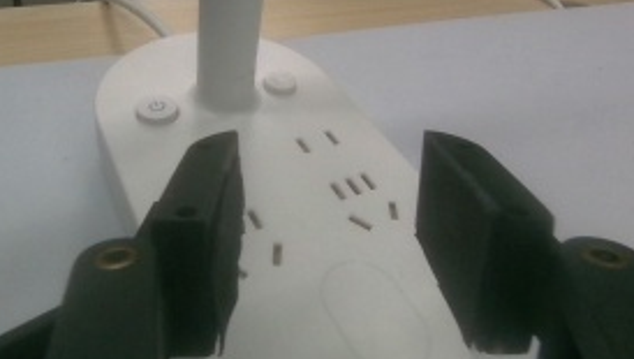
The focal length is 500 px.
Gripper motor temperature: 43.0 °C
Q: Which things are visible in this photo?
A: The photo shows a white device with buttons, socket slots and an upright post, along with two gripper fingers, a cable and a table surface.
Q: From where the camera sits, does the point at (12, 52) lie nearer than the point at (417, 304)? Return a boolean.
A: false
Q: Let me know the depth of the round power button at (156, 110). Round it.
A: roughly 18 cm
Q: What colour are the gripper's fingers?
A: The gripper's fingers are black.
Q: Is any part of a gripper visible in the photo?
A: Yes, parts of a gripper are visible at the left and right of the photo.
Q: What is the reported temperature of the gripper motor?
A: 43.0 °C
